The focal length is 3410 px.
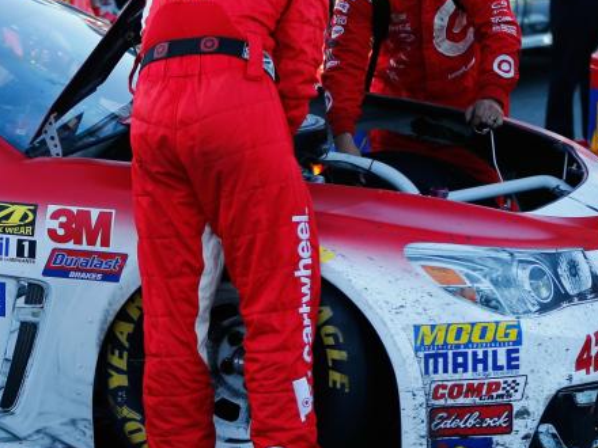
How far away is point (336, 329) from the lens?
356 inches

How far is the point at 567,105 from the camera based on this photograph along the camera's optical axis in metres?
19.1

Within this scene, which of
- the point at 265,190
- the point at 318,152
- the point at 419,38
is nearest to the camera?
the point at 265,190

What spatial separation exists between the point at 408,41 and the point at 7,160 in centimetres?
339

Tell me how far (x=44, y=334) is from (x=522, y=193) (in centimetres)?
207

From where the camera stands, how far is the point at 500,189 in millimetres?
10370

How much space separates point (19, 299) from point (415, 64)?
3817 mm

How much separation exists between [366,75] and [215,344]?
2.82 m

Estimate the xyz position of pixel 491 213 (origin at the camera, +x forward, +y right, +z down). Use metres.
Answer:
(9.20, 0.52, -0.03)

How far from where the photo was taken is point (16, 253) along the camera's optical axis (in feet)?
30.2

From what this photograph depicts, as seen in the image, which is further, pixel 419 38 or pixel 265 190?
pixel 419 38

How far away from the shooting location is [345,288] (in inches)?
351

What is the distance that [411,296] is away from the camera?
881cm

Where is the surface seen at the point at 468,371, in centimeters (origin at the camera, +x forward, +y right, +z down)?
(878, 44, 38)

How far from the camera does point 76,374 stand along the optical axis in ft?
30.4

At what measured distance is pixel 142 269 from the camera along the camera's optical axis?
8.94 m

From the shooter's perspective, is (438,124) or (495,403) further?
(438,124)

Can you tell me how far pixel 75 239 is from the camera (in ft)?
30.2

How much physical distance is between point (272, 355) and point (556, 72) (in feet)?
35.3

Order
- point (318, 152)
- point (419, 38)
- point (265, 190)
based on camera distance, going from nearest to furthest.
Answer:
point (265, 190)
point (318, 152)
point (419, 38)

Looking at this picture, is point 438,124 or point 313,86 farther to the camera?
point 438,124

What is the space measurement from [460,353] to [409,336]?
14 cm

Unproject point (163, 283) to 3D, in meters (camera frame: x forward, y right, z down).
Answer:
(8.89, -0.35, 0.15)
